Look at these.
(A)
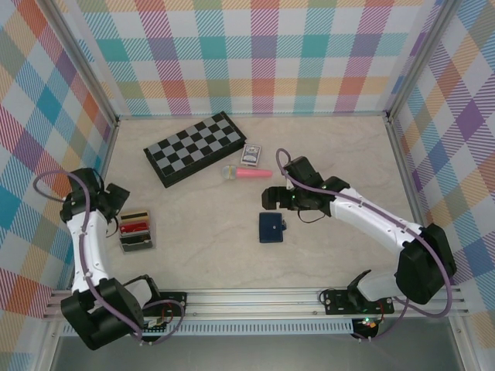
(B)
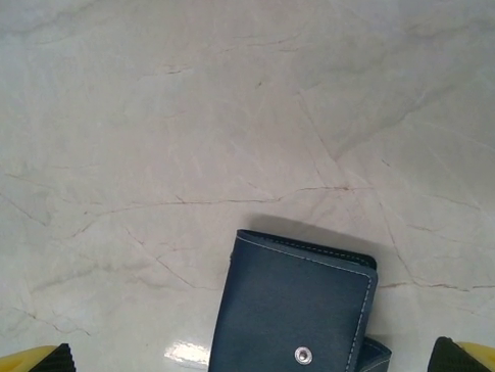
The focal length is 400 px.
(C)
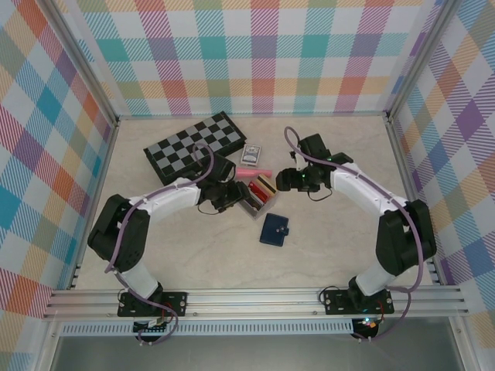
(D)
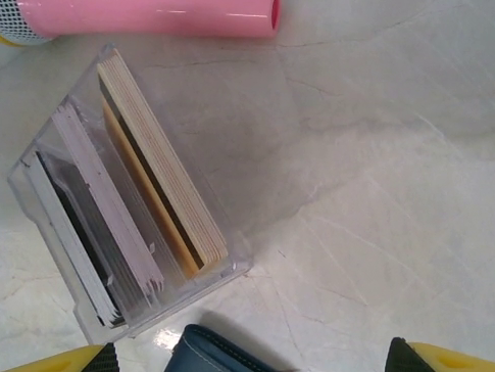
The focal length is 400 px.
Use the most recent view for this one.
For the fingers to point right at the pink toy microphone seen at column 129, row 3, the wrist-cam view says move up.
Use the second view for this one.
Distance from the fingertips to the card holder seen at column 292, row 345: 11.6 cm.
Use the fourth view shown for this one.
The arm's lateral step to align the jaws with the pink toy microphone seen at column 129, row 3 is 5.9 cm left.
